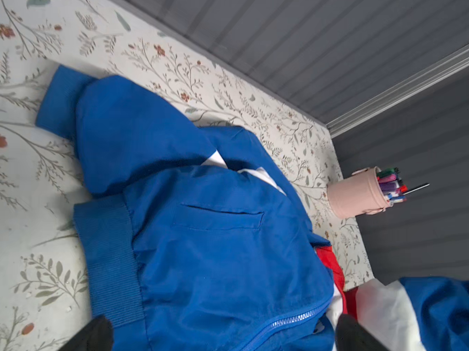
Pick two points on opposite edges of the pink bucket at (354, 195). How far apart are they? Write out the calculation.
True size ~ 8.9 cm
Edge pixels: (351, 176), (362, 213)
Size in the image = sqrt((362 - 351)**2 + (213 - 176)**2) = 39 px
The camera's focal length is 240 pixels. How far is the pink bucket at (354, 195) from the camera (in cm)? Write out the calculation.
Depth = focal length * true size / size in the image = 240 * 8.9 / 39 = 54.8 cm
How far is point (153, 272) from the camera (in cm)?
21.2
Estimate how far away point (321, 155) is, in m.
0.668
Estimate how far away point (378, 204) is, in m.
0.539
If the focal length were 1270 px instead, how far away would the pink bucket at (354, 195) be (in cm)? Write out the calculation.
Depth = focal length * true size / size in the image = 1270 * 8.9 / 39 = 289.8 cm
